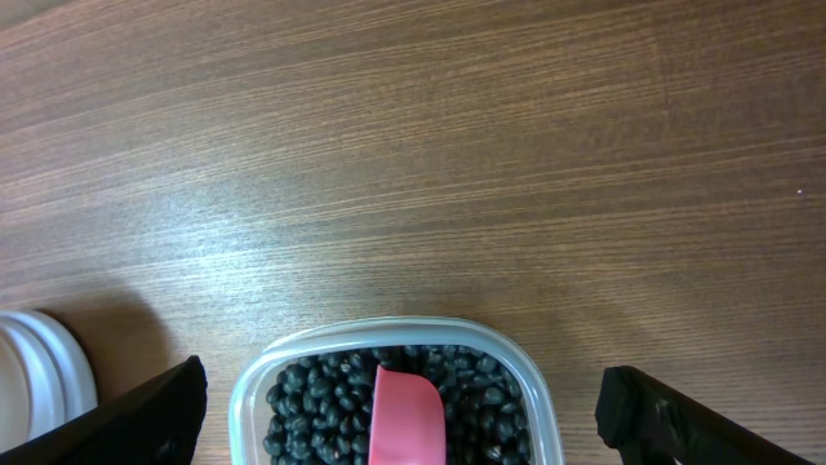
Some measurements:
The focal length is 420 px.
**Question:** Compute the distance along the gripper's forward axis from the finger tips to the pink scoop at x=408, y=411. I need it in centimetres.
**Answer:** Around 7.0 cm

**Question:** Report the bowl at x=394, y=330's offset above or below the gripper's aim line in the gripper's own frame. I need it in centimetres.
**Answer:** Down: 5.3 cm

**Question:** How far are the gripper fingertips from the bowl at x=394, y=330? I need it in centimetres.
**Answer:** Around 10.3 cm

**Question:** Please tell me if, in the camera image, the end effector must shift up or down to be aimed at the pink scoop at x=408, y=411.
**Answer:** Down

